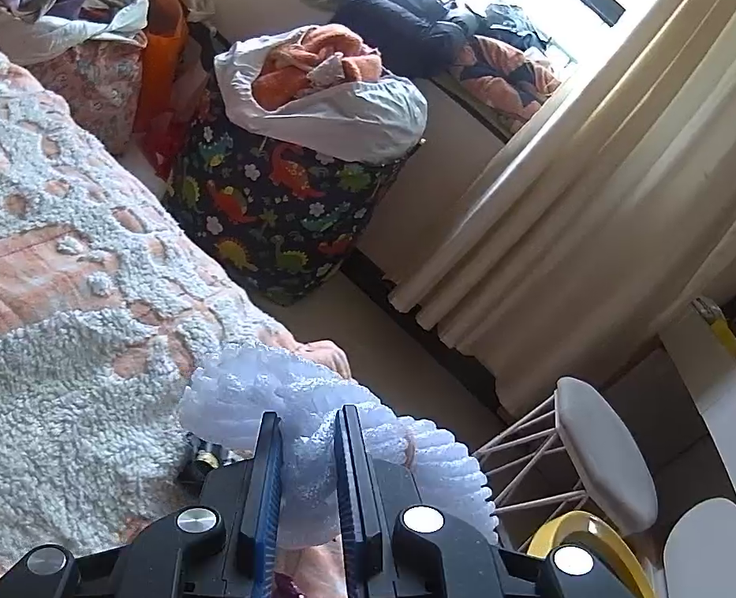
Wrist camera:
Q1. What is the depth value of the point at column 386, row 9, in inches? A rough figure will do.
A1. That's 47 inches.

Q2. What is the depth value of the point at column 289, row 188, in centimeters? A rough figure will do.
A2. About 101 centimeters from the camera.

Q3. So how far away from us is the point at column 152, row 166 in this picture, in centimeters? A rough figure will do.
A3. Depth: 129 centimeters.

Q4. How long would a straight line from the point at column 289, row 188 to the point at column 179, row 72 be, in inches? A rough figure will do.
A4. Roughly 29 inches in a straight line.

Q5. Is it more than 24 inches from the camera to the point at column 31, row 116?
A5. no

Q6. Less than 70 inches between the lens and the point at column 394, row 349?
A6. yes

